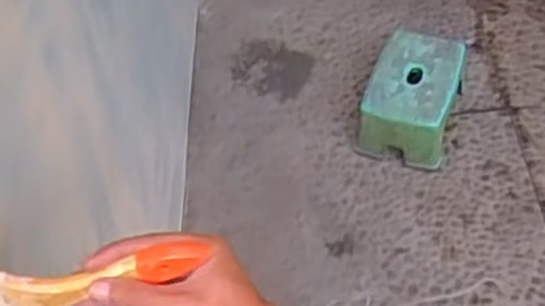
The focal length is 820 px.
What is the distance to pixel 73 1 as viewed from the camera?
42.70 inches

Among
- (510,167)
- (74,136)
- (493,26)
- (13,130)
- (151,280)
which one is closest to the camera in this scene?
(151,280)

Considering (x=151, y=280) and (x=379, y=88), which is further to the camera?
(x=379, y=88)

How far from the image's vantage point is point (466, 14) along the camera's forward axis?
206.0 cm

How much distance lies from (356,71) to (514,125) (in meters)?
0.41

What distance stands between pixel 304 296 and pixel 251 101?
1.734ft

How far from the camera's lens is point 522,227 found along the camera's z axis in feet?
5.49

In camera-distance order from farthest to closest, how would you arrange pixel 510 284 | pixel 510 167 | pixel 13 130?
pixel 510 167, pixel 510 284, pixel 13 130

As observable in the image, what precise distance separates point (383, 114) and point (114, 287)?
47.73 inches

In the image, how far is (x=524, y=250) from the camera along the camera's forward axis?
1.64m

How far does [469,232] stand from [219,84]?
70.5 centimetres

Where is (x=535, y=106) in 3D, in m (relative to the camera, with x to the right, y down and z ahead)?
(0.609, -0.107, 1.859)

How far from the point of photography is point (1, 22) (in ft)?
2.82

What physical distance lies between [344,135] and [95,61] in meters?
0.85

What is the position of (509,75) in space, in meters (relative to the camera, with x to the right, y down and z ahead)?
(0.567, -0.185, 1.920)

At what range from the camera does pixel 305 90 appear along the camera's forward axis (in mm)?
1957

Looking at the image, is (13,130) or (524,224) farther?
(524,224)

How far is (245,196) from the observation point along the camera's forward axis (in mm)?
1847

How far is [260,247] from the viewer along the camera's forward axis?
1.79m

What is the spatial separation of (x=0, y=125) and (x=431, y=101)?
42.25 inches

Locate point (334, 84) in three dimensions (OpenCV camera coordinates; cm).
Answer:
(15.1, -16.6, 198.4)

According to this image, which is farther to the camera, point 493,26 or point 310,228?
point 493,26

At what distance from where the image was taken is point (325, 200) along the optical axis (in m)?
1.77
